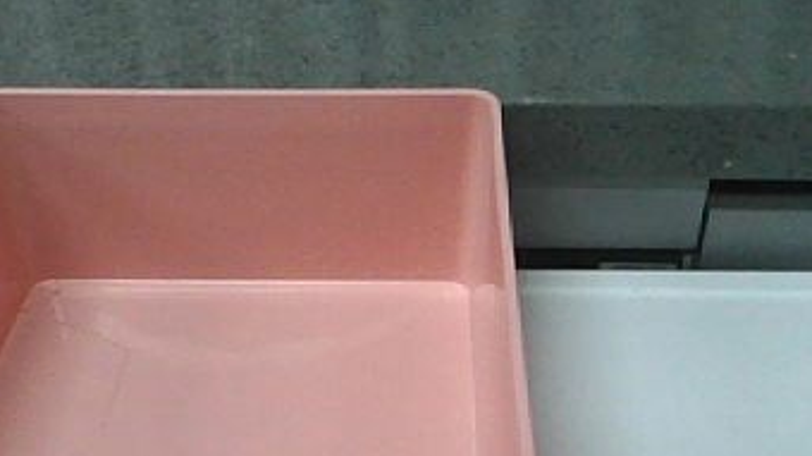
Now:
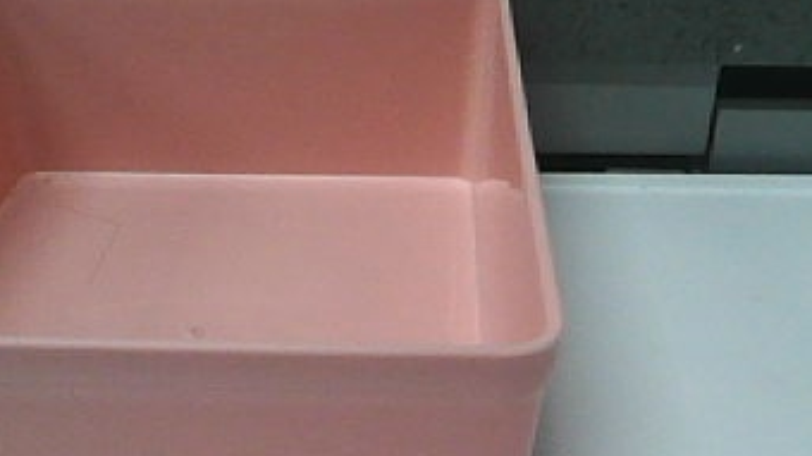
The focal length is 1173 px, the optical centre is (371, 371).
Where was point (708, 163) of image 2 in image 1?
[699, 257]
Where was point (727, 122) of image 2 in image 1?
[718, 221]
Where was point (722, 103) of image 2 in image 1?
[713, 202]
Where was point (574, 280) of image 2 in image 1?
[567, 409]
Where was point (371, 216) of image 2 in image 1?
[371, 332]
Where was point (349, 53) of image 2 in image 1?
[348, 174]
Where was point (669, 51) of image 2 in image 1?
[661, 165]
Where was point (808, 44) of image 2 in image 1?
[797, 159]
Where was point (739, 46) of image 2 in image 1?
[729, 162]
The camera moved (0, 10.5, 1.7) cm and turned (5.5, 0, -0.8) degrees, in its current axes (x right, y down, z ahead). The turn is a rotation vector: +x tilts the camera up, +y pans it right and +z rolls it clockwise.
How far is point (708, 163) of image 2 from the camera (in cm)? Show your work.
In image 1: (699, 257)
Lens distortion: small
Corrected for the turn = (699, 257) rotated by (-5.5, 0, 0.8) degrees = (698, 375)
Shift in y = 375 - 163 = 212 px
Pixels from centre = 375 - 371 = 4 px
Depth = (focal length * move down - pixels from centre * move ahead) / shift = (1173 * 10.5 - 4 * 1.7) / 212 = (12316.5 - 6.8) / 212 = 12309.7 / 212 = 58.1 cm
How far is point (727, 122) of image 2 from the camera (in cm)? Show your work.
In image 1: (718, 221)
Lens distortion: small
Corrected for the turn = (718, 221) rotated by (-5.5, 0, 0.8) degrees = (717, 339)
Shift in y = 339 - 122 = 217 px
Pixels from centre = 339 - 371 = -32 px
Depth = (focal length * move down - pixels from centre * move ahead) / shift = (1173 * 10.5 - (-32) * 1.7) / 217 = (12316.5 - (-54.4)) / 217 = 12370.9 / 217 = 57.0 cm
